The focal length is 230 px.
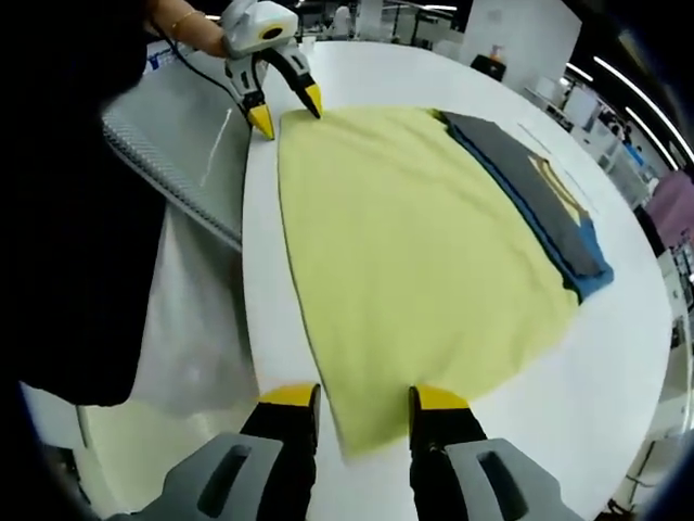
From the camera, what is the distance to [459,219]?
0.183 metres

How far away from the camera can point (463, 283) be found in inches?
6.14

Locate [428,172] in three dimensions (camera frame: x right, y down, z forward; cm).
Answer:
(7.0, -10.9, 20.9)

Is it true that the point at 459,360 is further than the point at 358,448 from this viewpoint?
Yes

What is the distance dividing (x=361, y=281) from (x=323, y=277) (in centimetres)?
2.5

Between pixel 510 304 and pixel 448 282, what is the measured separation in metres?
0.056

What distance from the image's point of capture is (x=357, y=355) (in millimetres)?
129

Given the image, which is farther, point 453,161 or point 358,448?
point 453,161

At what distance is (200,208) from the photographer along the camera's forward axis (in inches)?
5.23

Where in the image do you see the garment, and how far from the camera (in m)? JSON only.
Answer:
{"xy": [412, 250], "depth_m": 0.165}

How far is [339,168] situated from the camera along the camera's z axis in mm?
200

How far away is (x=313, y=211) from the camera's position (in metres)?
0.175

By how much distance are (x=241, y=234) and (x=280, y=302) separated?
0.078 meters

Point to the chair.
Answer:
(184, 119)

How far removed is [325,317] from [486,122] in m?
0.442

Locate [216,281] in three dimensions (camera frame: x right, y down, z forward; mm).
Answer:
(-125, 2, 173)

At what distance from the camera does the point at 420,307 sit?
14.6cm

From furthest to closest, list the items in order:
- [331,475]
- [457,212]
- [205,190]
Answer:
1. [457,212]
2. [205,190]
3. [331,475]

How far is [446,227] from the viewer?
17.8 centimetres
